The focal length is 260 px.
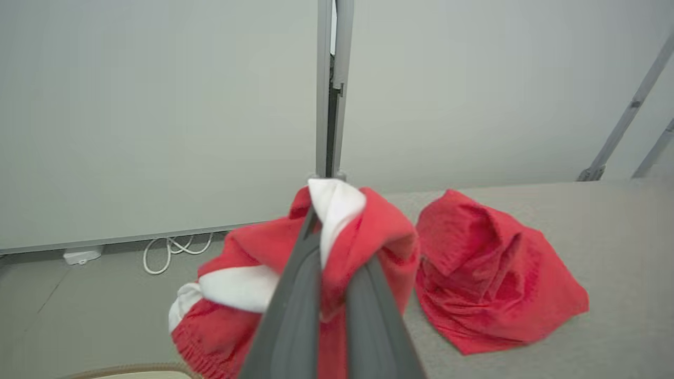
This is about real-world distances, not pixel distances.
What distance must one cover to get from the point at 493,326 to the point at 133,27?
0.75m

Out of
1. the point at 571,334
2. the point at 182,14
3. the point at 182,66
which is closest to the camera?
the point at 571,334

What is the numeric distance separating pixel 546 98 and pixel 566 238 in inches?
23.59

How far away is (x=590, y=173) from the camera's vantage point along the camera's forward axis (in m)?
1.01

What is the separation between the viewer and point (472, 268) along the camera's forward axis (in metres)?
0.23

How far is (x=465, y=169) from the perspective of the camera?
890 mm

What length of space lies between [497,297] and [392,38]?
1.893ft

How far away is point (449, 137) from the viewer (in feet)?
2.61

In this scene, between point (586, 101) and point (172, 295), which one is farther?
point (586, 101)

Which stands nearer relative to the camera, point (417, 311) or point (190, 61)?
point (417, 311)

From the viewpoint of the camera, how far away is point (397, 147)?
78.4 centimetres

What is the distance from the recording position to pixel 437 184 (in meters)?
0.90

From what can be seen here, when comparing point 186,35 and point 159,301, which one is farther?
point 159,301

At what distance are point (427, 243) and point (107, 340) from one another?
76.8 cm

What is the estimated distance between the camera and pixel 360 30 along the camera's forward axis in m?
0.58

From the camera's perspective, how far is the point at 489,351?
9.95 inches

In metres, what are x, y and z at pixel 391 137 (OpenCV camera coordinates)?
(0.167, -0.150, 0.757)

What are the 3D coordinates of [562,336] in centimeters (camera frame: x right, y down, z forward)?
(24.9, 16.2, 26.6)

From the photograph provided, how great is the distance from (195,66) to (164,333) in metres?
0.62

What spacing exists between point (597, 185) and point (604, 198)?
0.08 m

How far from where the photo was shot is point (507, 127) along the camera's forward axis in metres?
0.81

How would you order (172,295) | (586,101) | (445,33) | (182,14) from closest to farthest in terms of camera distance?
1. (182,14)
2. (445,33)
3. (172,295)
4. (586,101)

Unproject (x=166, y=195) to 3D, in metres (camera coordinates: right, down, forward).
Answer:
(-0.463, 0.019, 0.701)
